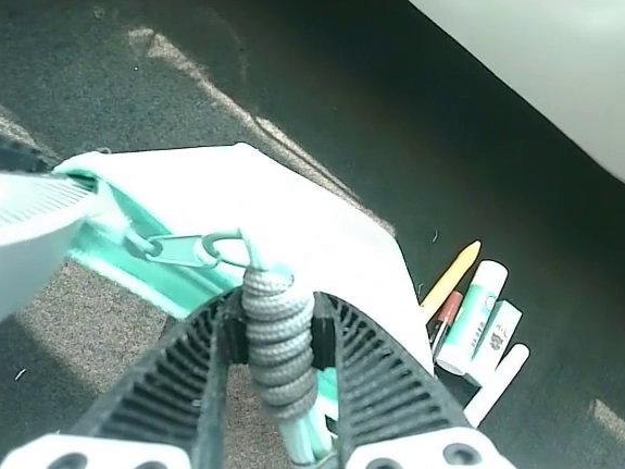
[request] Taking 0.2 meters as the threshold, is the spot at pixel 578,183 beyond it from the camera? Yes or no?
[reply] Yes
